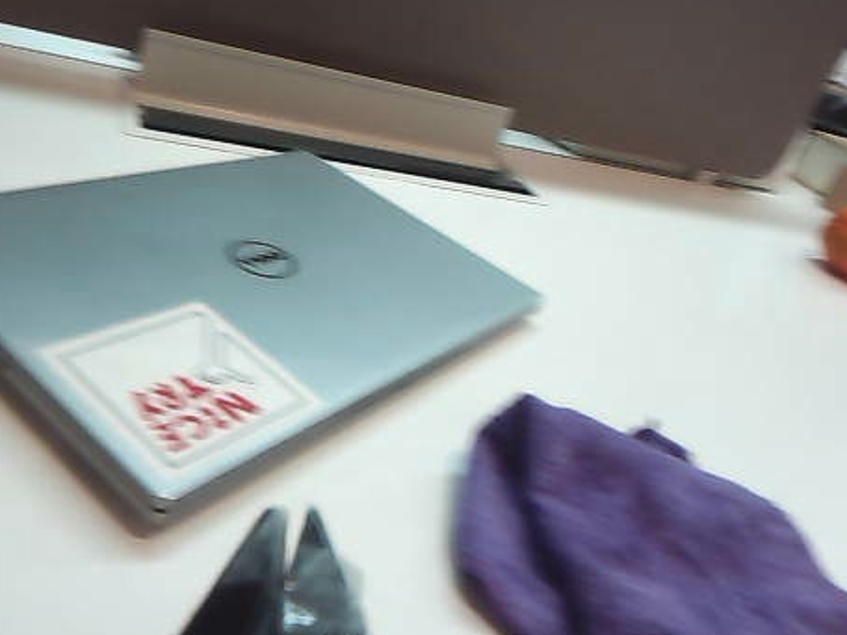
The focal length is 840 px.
my fingertips and the purple rag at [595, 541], less than 20 centimetres apart? Reply YES or NO. NO
Along the approach vector, what's the offset from the TCP to the white sticker (cm)? Write numbers in words. Twenty-two centimetres
Would you say the white sticker is left or right of the gripper? Left
do i go right to grab the laptop lid at [199, 312]? Reply YES or NO. NO
Estimate depth: the laptop lid at [199, 312]. Use cm. Write numbers in words. Forty-two centimetres
